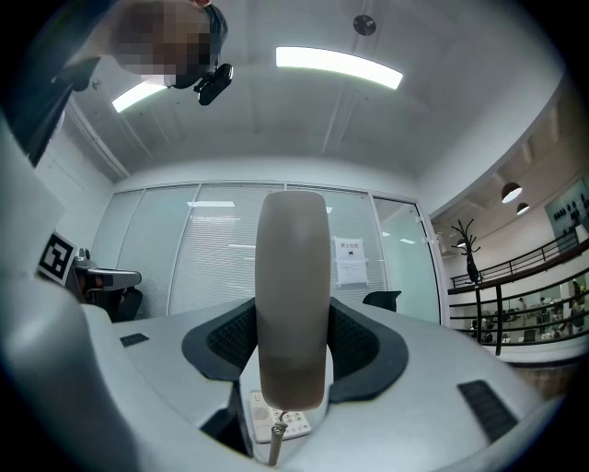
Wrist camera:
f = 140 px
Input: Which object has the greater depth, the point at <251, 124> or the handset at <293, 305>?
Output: the point at <251, 124>
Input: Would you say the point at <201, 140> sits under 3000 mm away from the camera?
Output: yes
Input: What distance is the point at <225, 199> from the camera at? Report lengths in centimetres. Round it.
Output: 146 cm
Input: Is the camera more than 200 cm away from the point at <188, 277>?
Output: no
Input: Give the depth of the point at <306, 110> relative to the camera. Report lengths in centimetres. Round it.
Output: 167 cm
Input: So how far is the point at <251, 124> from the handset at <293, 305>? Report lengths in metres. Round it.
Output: 2.60 m
